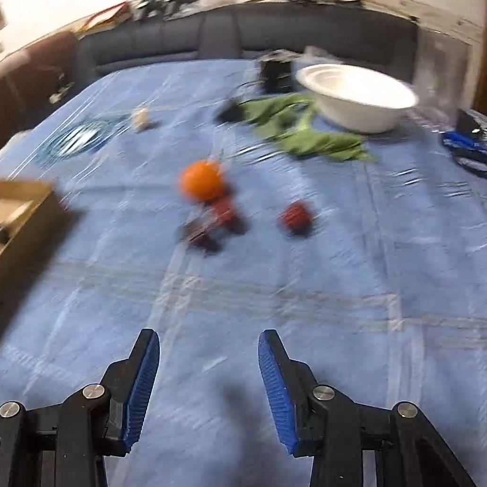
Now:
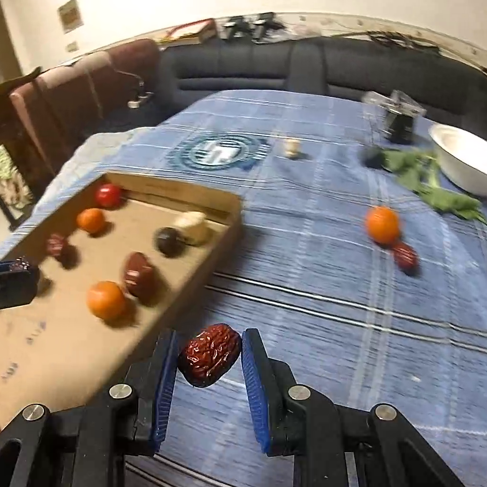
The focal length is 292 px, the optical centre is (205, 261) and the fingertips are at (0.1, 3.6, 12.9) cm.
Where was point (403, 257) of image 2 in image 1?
[221, 215]
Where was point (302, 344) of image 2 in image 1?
[84, 326]
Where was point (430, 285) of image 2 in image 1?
[258, 244]
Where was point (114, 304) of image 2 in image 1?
out of view
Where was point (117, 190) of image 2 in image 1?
out of view
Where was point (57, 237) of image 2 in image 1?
out of view
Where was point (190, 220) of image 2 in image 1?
[19, 212]
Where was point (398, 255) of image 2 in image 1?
[218, 213]
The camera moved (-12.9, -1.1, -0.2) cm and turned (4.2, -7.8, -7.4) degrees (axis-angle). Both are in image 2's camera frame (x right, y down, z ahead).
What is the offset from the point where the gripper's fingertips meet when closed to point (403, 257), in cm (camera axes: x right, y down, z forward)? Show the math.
In image 1: (221, 215)
Lens distortion: too large to triangulate
Depth by eye ≈ 20.9 cm
Right of the camera ≈ 17.1 cm
Down from the camera ≈ -0.3 cm
Offset = (right, down, depth) − fingertips = (17.1, -0.3, 20.9) − (0.1, 3.6, 12.9) = (17.0, -3.9, 8.0) cm
Between the fingers? no
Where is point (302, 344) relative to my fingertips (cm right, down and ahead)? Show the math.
In image 1: (84, 326)
Lens distortion: too large to triangulate
Depth by eye ≈ 19.3 cm
Right of the camera ≈ 6.9 cm
Down from the camera ≈ 5.9 cm
Offset = (right, down, depth) − fingertips = (6.9, 5.9, 19.3) − (0.1, 3.6, 12.9) = (6.8, 2.3, 6.4) cm
Between the fingers? no
